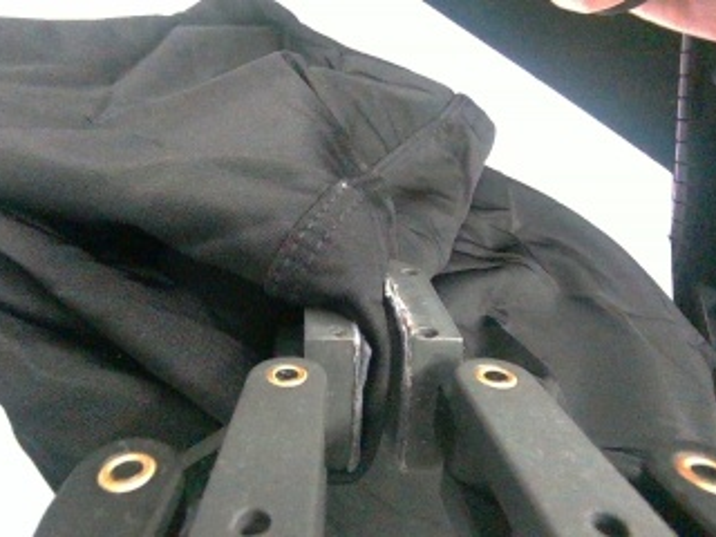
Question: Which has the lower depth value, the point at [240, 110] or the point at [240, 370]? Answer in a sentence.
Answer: Between the point at [240, 370] and the point at [240, 110], the nearer to the camera turns out to be the point at [240, 370].

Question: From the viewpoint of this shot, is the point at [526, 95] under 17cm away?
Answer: no

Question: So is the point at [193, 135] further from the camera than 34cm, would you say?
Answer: no

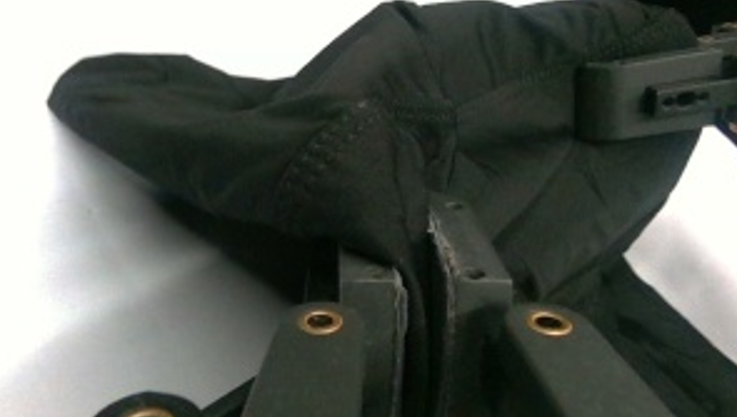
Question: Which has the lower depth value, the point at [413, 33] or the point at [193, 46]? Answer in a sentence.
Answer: Between the point at [193, 46] and the point at [413, 33], the nearer to the camera turns out to be the point at [413, 33].

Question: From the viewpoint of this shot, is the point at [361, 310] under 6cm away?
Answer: no

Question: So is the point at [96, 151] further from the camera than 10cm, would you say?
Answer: yes

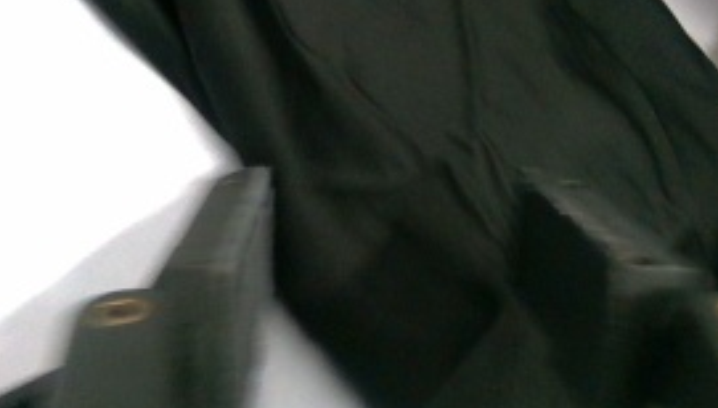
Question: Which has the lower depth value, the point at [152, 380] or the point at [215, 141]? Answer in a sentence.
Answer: Between the point at [215, 141] and the point at [152, 380], the nearer to the camera turns out to be the point at [152, 380].

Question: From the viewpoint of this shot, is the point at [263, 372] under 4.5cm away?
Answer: no

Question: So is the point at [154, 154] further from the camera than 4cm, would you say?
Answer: yes

